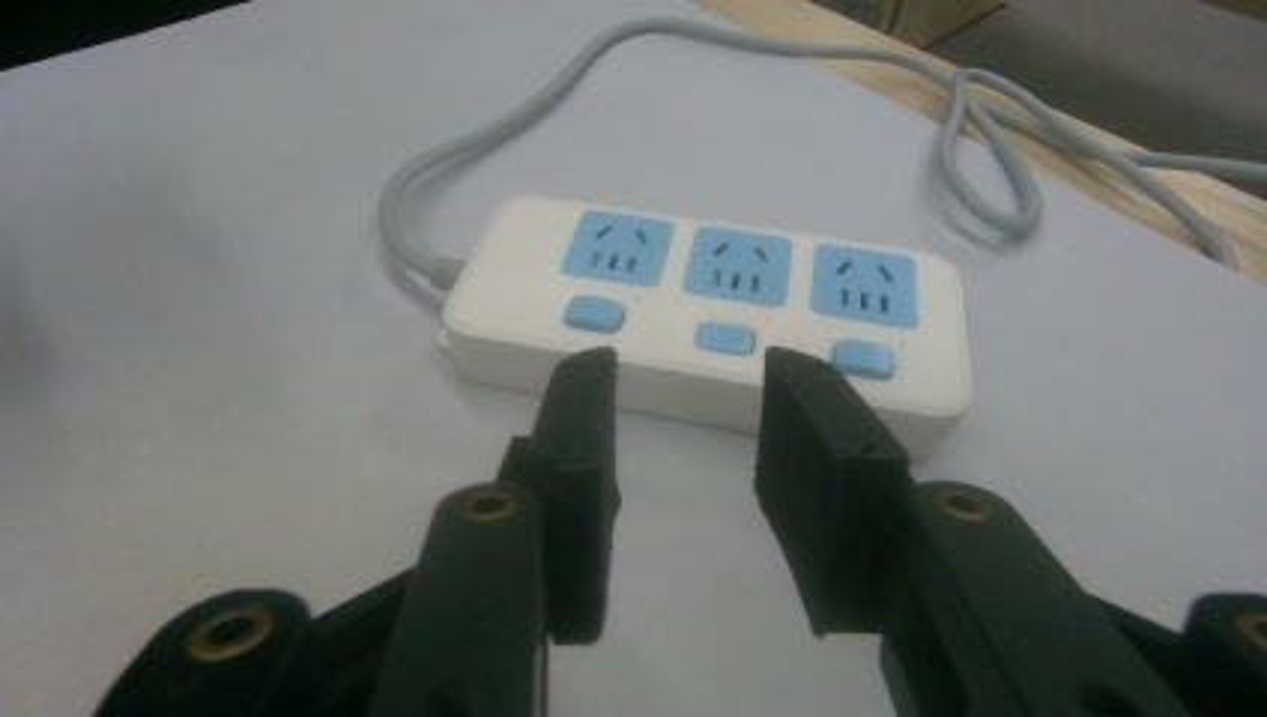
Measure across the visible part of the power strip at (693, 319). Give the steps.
Actual span ≈ 16.5 cm
Edge pixels: (458, 281), (965, 363)
Apparent span = √((965 − 458)² + (363 − 281)²) = 514 px
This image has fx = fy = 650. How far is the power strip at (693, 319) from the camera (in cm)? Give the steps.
Depth = focal length × actual span ÷ apparent span = 650 × 16.5 ÷ 514 = 20.9 cm
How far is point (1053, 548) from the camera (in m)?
0.193
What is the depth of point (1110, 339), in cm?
24.2
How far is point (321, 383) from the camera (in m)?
0.230
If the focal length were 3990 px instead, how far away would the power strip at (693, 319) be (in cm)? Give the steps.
Depth = focal length × actual span ÷ apparent span = 3990 × 16.5 ÷ 514 = 128.1 cm
